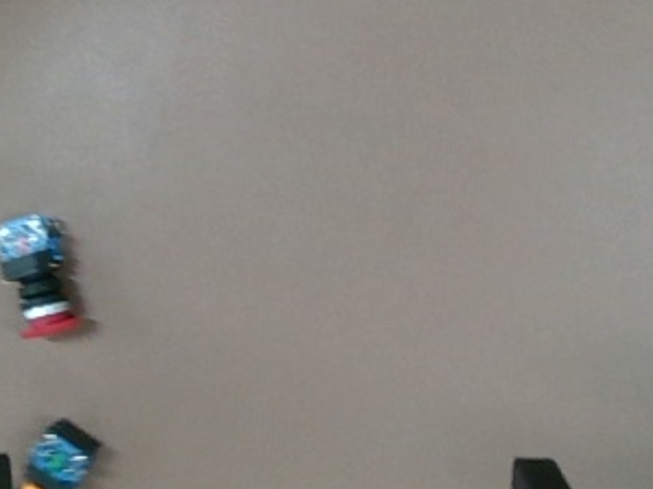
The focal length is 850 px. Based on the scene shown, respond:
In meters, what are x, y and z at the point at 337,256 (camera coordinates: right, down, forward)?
(0.007, 0.007, 0.554)

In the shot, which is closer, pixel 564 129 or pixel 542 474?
pixel 542 474

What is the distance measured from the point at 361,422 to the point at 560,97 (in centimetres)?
24.6

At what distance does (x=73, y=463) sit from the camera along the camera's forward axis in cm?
54.5

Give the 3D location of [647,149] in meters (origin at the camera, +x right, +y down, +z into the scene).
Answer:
(0.204, -0.061, 0.536)

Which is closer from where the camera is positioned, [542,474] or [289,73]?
[542,474]

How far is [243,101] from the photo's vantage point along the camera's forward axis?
1.811 ft

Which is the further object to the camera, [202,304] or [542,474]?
[202,304]

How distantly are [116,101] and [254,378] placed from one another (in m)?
0.205

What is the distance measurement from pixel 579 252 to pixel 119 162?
306 mm

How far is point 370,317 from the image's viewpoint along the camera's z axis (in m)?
0.556

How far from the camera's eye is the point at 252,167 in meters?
0.554

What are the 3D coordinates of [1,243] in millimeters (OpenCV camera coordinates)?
(-209, -1, 542)

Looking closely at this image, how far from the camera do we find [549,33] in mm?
536

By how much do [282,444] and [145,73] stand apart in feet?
0.857

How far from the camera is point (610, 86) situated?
0.535 meters

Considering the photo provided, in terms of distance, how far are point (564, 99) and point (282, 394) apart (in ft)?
0.866

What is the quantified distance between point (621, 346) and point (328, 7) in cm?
28.7

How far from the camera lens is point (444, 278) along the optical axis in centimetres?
55.1

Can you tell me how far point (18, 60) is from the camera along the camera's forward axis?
0.561 m

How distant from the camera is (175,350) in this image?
566mm
